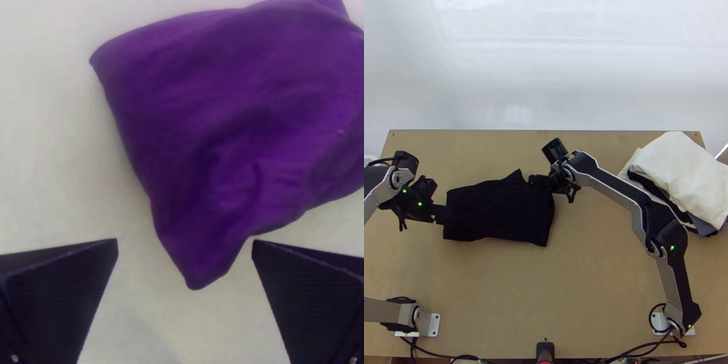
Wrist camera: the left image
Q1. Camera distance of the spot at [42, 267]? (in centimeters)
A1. 5.3 centimeters

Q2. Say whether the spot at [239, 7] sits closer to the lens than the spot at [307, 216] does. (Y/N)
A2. Y

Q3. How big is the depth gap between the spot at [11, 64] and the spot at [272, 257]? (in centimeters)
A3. 5.7 centimeters

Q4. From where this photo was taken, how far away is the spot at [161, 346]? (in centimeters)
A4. 21.0 centimeters

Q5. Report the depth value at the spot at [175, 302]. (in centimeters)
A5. 20.5 centimeters

